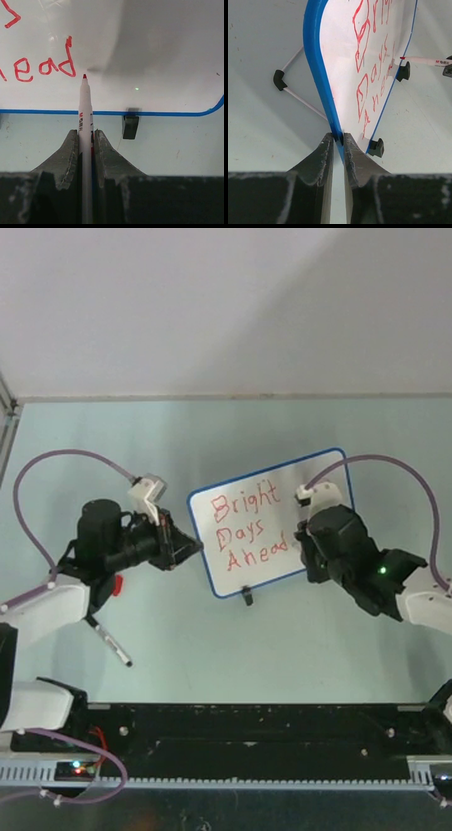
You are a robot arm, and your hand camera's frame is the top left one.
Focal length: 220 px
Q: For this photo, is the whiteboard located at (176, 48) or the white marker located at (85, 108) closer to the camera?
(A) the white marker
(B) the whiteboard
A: A
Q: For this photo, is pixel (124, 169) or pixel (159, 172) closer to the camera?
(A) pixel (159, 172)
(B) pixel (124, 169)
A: B
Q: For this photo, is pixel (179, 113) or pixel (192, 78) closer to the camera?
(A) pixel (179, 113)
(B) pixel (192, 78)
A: B
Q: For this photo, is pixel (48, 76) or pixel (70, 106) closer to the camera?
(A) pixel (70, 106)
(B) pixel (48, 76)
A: B
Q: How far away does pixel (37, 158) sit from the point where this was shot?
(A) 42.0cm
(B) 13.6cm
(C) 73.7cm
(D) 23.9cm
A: D
